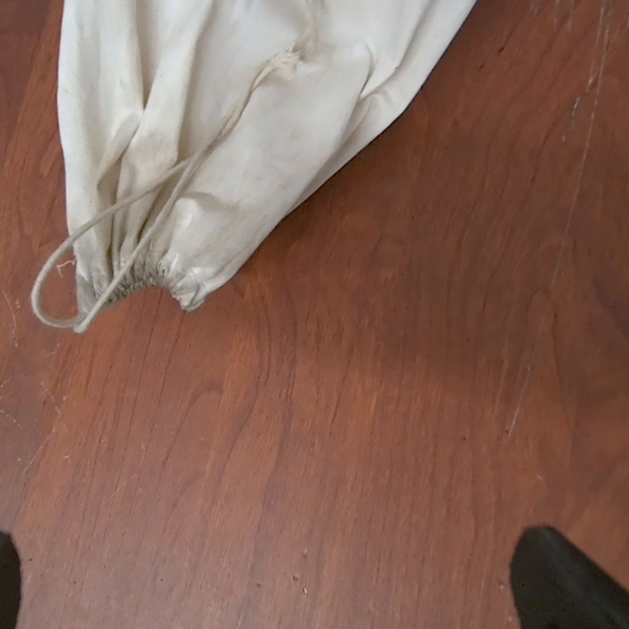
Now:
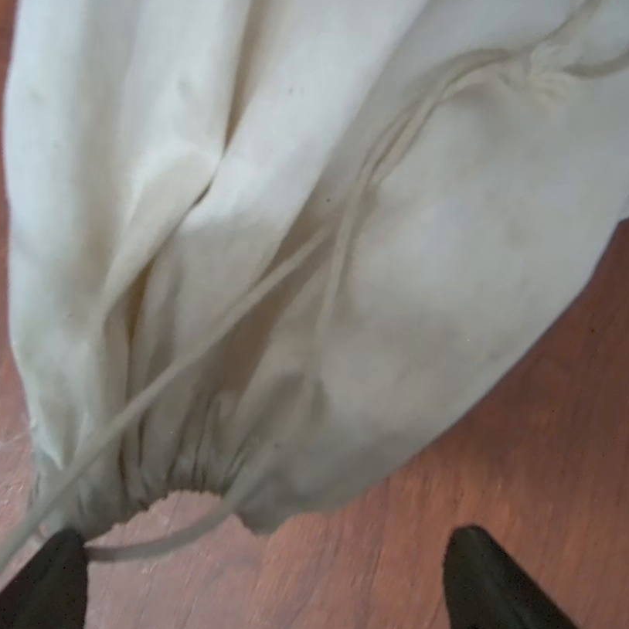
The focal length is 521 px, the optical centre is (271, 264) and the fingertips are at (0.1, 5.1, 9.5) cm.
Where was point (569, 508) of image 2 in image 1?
[415, 331]
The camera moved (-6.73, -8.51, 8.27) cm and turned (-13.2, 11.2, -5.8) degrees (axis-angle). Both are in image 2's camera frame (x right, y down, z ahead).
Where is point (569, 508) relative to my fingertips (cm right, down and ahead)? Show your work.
In image 1: (415, 331)
Lens distortion: small
Corrected for the turn = (415, 331) rotated by (13.2, -11.2, 5.8) degrees = (308, 219)
Shift in y = 219 - 508 = -289 px
Pixels from centre = 219 - 264 = -45 px
Depth = (focal length * move down - pixels from centre * move ahead) / shift = (521 * (-8.51) - (-45) * 8.27) / (-289) = (-4433.71 - (-372.15)) / (-289) = -4061.56 / (-289) = 14.1 cm
Right of the camera ≈ 8.1 cm
Down from the camera ≈ 6.1 cm
Offset = (right, down, depth) - fingertips = (8.1, 6.1, 14.1) - (0.1, 5.1, 9.5) = (8.0, 1.0, 4.6) cm
Would the fingertips close on that exact spot? no
